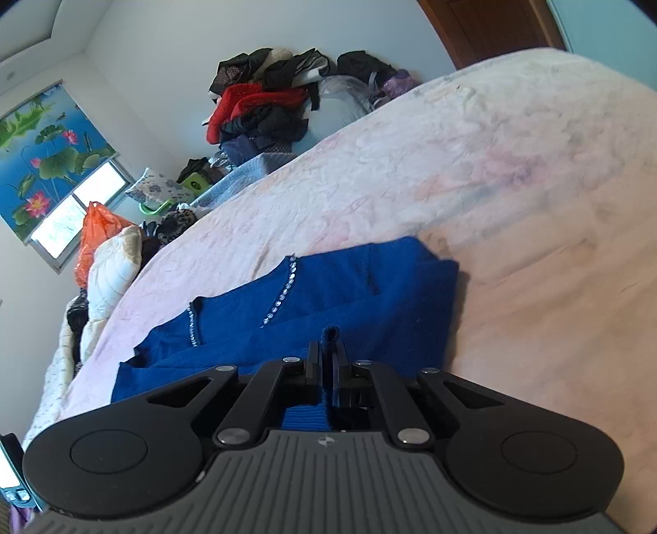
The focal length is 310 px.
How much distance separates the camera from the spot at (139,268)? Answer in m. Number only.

0.872

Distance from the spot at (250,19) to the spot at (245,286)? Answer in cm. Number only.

234.7

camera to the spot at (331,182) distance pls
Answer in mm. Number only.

416

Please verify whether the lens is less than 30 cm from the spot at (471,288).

yes

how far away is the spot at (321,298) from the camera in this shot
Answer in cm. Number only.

25.2

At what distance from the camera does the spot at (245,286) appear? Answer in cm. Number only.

35.1

